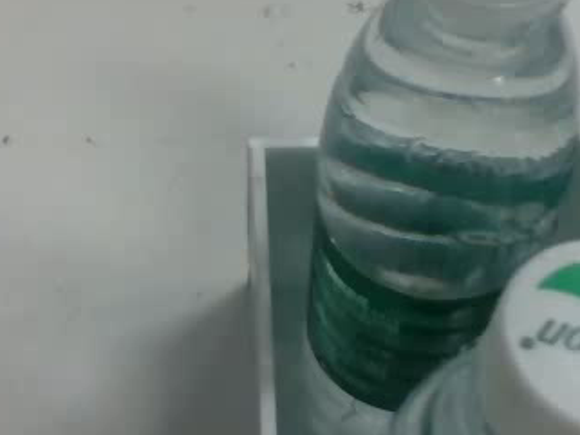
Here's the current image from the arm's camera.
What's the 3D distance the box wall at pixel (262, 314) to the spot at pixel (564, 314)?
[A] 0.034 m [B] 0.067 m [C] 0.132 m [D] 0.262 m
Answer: C
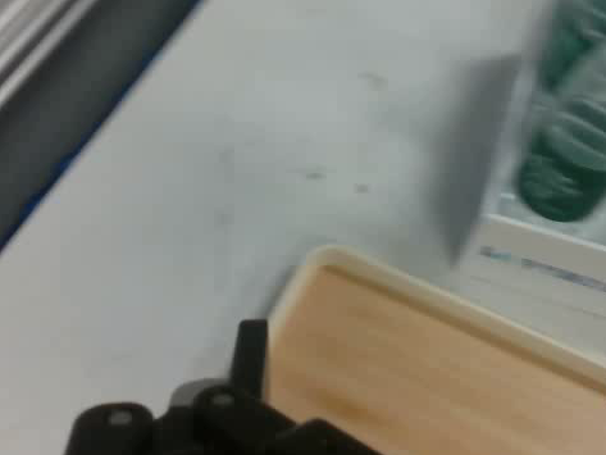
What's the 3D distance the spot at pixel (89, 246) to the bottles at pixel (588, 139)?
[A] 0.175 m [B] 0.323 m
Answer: B
